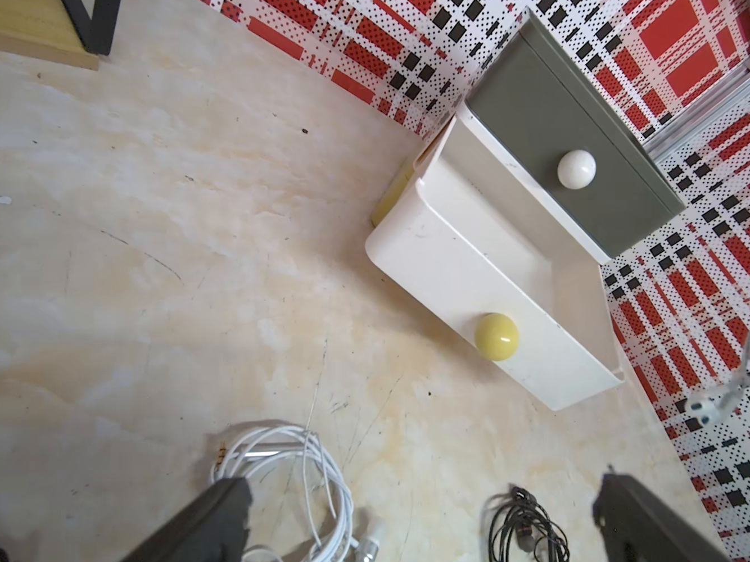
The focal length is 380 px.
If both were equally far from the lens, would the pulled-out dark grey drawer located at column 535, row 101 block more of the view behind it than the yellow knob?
yes
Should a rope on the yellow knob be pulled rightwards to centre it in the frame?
no
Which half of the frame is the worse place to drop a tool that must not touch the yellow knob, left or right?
right
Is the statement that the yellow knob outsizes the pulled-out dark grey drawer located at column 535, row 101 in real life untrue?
yes
